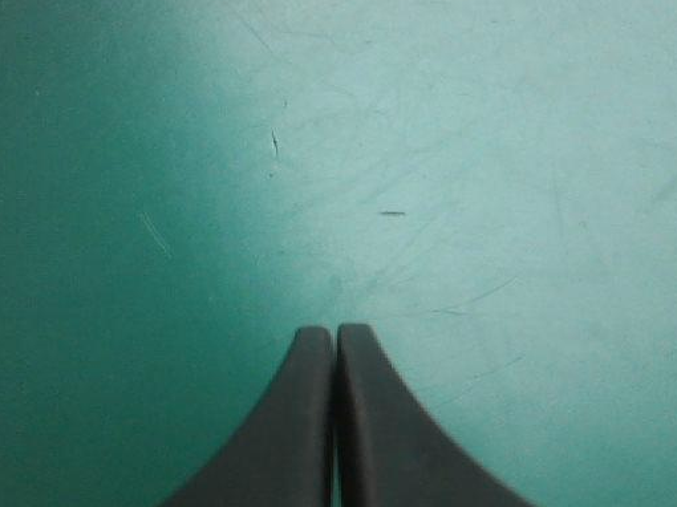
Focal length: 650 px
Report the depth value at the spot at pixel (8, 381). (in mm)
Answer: 189 millimetres.
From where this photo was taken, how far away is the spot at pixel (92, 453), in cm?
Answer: 18.6 centimetres.
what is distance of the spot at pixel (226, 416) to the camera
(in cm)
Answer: 18.9 centimetres.
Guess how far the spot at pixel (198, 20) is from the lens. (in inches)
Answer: 8.2 inches.
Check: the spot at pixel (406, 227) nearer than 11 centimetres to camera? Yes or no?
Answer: No.
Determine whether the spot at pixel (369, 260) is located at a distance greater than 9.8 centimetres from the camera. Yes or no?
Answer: Yes.
